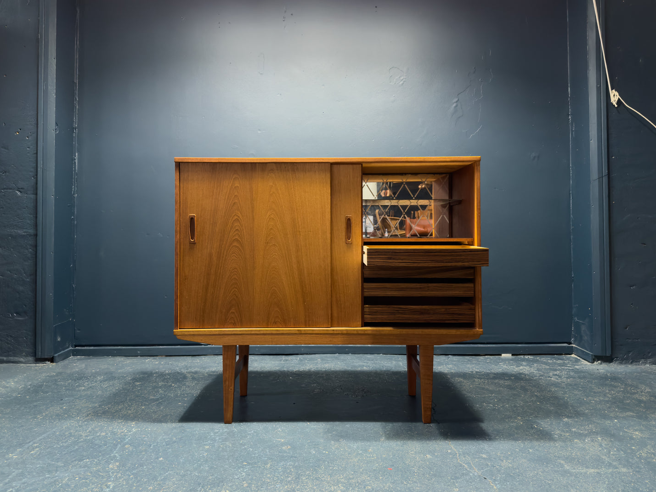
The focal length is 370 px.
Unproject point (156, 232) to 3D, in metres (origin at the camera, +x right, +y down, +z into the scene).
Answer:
(-1.24, -0.10, 2.68)

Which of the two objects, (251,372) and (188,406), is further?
(251,372)

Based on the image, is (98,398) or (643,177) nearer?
(98,398)

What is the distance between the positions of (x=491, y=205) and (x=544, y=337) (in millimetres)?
1030

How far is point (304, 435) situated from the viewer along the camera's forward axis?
5.03ft

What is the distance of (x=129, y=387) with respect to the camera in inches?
80.6

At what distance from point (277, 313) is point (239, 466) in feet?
1.93

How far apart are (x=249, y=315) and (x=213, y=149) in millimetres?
1558

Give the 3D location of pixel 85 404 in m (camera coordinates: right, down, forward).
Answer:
(-1.20, 0.78, 1.83)

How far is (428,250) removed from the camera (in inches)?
59.6

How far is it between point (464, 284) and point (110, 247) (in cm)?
242

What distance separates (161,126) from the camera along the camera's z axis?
2.69 m

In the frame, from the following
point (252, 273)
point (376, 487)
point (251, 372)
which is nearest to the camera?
point (376, 487)

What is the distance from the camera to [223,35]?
269 cm

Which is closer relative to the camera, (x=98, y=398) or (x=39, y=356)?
(x=98, y=398)

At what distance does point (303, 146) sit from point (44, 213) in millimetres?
1815

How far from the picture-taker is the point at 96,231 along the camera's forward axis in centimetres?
267

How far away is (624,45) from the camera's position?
2491 mm

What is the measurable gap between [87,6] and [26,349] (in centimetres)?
246

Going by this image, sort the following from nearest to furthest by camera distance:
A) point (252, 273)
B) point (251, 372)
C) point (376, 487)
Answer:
point (376, 487)
point (252, 273)
point (251, 372)

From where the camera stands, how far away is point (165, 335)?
266 cm

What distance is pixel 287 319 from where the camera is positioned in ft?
5.37

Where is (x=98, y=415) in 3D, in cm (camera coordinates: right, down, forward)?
(-106, 78, 170)
